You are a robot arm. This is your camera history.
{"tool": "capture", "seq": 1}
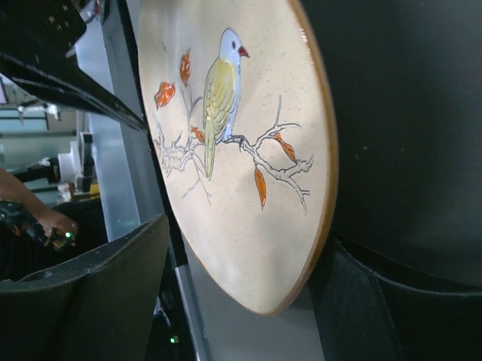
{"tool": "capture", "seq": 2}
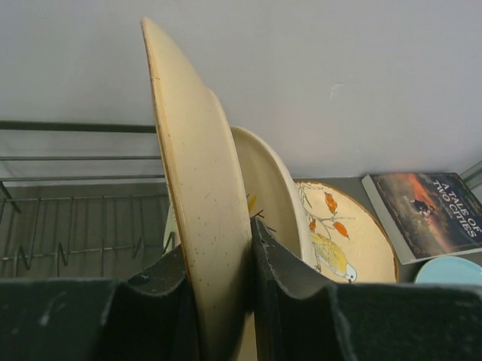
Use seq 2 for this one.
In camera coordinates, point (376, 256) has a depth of 15.5 inches.
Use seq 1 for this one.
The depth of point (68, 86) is 6.8 inches.
